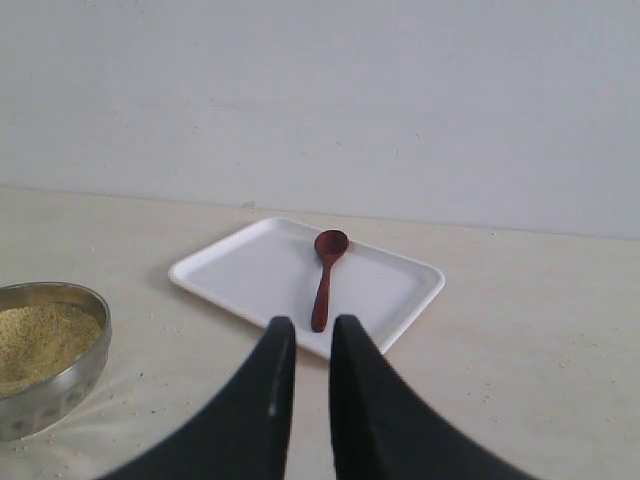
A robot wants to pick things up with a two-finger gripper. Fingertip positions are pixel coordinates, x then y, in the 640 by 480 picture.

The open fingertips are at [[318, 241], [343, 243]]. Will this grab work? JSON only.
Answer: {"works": false, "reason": "finger_hits_object"}

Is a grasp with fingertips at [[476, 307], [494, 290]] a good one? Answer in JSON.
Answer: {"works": false, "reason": "misses"}

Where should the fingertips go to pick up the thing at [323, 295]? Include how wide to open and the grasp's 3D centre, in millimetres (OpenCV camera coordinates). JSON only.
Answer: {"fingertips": [[310, 285], [339, 287]], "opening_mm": 32, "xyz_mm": [8, 73, 536]}

